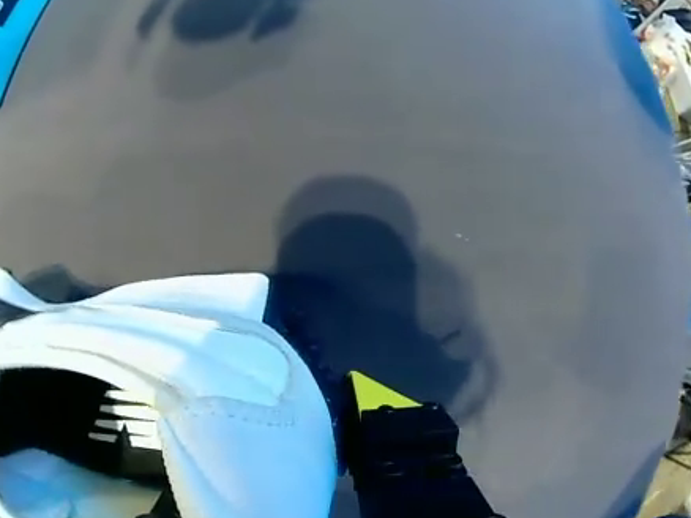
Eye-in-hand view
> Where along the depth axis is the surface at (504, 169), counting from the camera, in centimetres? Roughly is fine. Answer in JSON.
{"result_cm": 17}
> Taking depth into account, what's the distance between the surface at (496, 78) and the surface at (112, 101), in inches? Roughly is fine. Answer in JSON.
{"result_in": 10}
